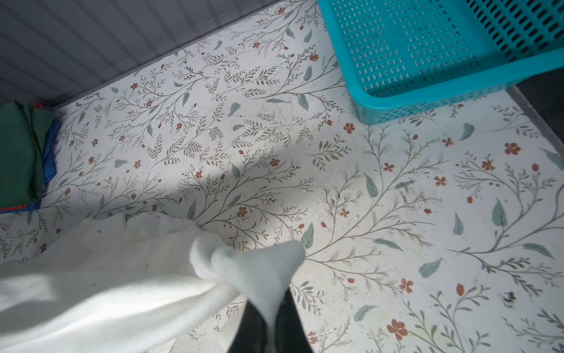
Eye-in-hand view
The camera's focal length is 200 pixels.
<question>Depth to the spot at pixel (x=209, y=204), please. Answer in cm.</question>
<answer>33.0 centimetres.</answer>
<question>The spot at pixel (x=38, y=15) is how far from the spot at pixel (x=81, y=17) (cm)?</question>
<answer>6.8 centimetres.</answer>
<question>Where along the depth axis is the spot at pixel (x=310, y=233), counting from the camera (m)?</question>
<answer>0.280 metres.</answer>
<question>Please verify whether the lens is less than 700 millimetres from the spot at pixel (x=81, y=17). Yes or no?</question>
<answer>Yes.</answer>
